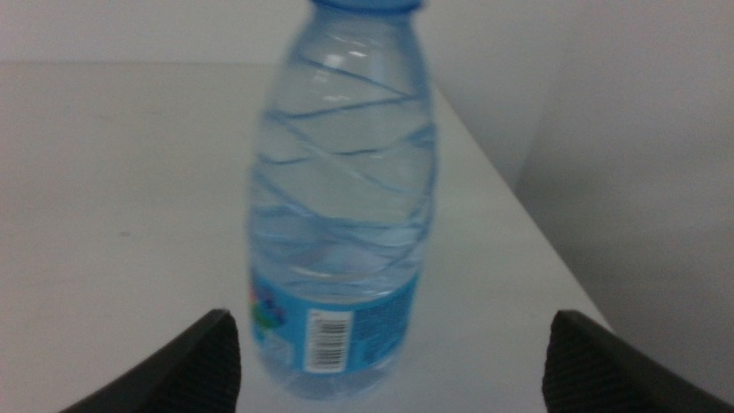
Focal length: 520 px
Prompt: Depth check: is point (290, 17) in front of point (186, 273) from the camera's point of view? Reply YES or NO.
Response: NO

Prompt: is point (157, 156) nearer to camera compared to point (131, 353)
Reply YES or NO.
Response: NO

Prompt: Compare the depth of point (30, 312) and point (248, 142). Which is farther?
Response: Point (248, 142)

